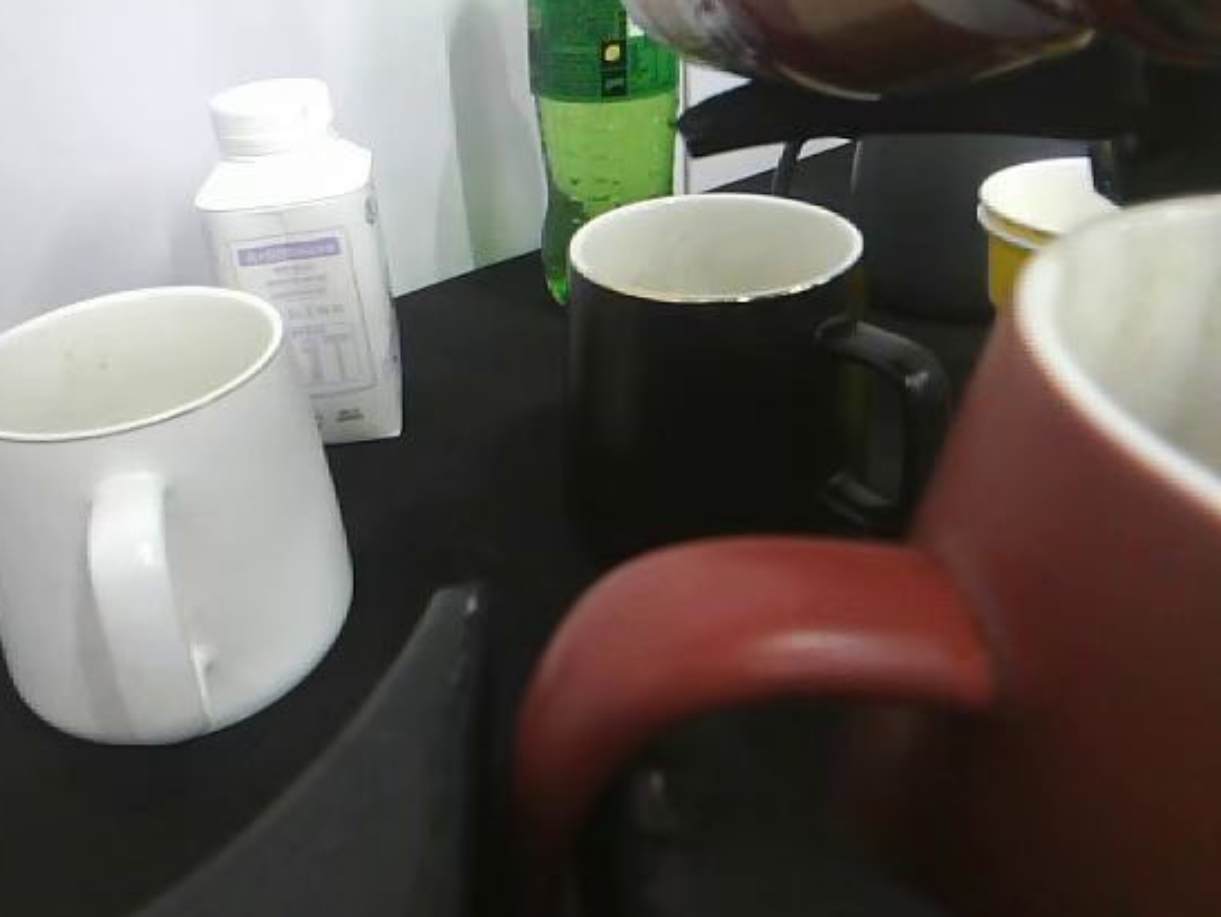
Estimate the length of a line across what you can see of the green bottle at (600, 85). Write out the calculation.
Real size ≈ 5.9 cm
Edges: (531, 89), (678, 81)
Size in pixels = √((678 − 531)² + (89 − 81)²) = 147 px
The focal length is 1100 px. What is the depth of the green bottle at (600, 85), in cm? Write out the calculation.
Depth = focal length × real size ÷ size in pixels = 1100 × 5.9 ÷ 147 = 44.1 cm
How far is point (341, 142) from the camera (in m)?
0.37
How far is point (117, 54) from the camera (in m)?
0.41
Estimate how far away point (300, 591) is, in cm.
27.2
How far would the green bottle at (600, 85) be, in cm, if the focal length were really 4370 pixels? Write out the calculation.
Depth = focal length × real size ÷ size in pixels = 4370 × 5.9 ÷ 147 = 175.4 cm
